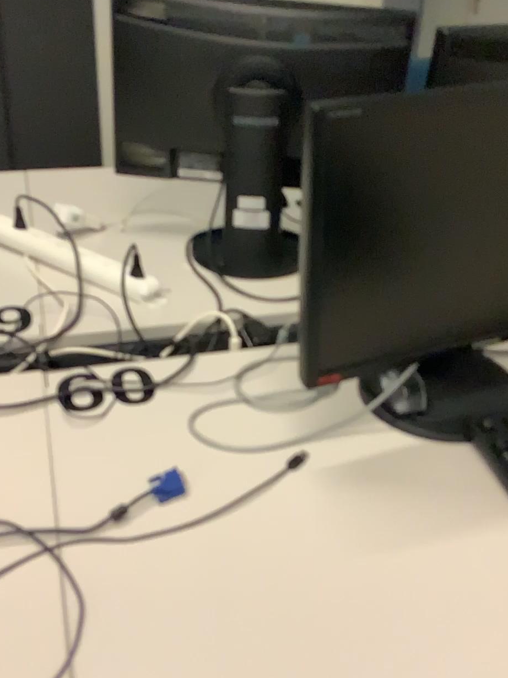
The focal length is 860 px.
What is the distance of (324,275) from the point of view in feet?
3.41

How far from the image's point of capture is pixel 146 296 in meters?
1.54

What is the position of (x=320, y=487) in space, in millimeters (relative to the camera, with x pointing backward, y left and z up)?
(-1118, -86, -189)

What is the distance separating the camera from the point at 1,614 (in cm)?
93

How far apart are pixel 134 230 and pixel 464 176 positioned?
877mm

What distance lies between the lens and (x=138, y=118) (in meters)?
1.62

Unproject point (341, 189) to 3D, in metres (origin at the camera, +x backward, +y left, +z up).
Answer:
(-1.00, -0.10, 0.17)

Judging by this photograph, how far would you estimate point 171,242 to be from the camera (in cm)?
173

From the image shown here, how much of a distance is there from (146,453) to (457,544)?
0.42 metres

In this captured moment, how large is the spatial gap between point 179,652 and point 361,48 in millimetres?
1102

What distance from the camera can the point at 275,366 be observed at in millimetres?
1351

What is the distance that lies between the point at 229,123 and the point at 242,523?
753 millimetres

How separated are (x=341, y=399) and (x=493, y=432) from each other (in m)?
0.22

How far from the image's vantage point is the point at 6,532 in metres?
1.03

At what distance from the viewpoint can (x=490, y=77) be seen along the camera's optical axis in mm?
1581

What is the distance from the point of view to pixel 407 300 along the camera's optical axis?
1.12 meters

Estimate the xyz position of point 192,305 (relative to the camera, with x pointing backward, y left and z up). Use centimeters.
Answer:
(-153, 11, 6)
